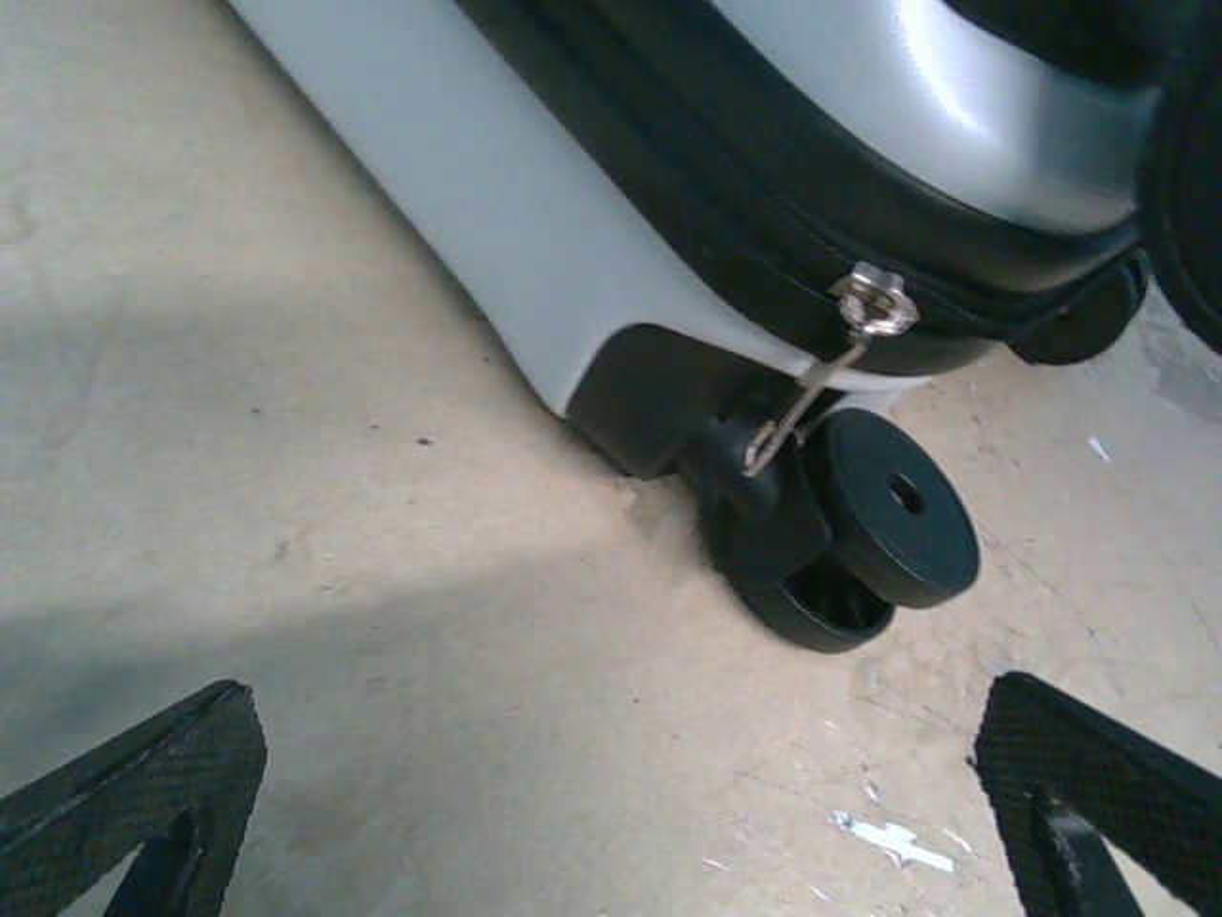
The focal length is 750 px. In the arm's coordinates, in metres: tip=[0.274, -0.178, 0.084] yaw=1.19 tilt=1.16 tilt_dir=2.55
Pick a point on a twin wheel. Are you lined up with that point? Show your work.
Twin wheel: pixel (869, 516)
Where the gripper would land if lowered straight down: (463, 824)
Gap right in the picture ≈ 0.079 m
Gap up in the picture ≈ 0.066 m
Picture right, in the arm's axes = (cos(yaw), sin(yaw)) = (cos(1.19), sin(1.19)) = (0.372, 0.928)
Picture up, in the arm's axes = (-sin(yaw), cos(yaw)) = (-0.928, 0.372)
Move = gap right · picture right + gap up · picture up = 0.079 · (0.372, 0.928) + 0.066 · (-0.928, 0.372) = (-0.032, 0.098) m
Target = tip + move = (0.274, -0.178) + (-0.032, 0.098) = (0.242, -0.080) m
Length of the move = √((-0.032)² + 0.098²) = 0.103 m
Lined up (within 0.02 m)? 0.103 ≥ 0.02, so no
